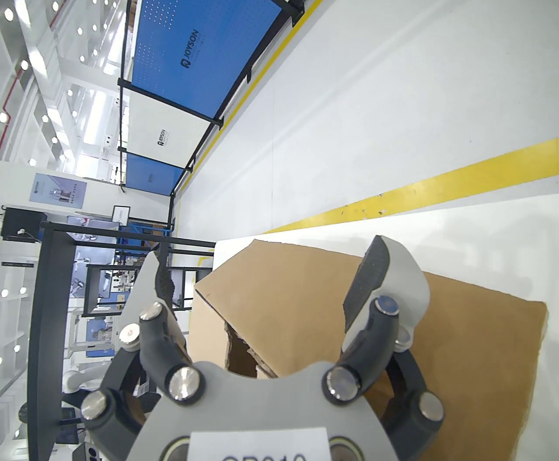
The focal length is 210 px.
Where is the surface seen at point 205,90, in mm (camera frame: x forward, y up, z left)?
(2137, 1462, 647)

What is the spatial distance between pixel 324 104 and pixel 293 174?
461 mm

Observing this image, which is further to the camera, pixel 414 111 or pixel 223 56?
pixel 223 56

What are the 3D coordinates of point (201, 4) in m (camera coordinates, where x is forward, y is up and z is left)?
(1.421, 1.672, 0.476)

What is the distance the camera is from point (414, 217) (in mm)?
210

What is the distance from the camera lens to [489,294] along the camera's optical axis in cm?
14.2

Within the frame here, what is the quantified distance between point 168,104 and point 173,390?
9.174 ft

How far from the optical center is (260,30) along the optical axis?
1.627 metres

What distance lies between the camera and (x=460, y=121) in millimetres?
651

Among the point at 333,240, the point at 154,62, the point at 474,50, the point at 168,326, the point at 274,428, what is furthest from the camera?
the point at 154,62

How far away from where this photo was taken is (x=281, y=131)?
156.0cm

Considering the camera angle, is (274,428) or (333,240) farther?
(333,240)

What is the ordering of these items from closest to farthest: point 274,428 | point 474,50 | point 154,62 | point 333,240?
point 274,428 < point 333,240 < point 474,50 < point 154,62

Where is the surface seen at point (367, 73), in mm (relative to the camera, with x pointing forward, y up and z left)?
(994, 786, -499)

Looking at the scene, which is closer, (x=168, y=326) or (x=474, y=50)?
(x=168, y=326)

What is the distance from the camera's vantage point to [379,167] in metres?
0.894

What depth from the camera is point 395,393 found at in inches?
2.79

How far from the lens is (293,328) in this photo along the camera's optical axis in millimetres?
154

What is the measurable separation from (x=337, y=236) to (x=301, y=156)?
46.38 inches

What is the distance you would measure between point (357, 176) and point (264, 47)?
1.610m

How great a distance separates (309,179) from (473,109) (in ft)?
2.565

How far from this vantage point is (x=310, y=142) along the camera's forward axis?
1.292m

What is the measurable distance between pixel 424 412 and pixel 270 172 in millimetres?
1645
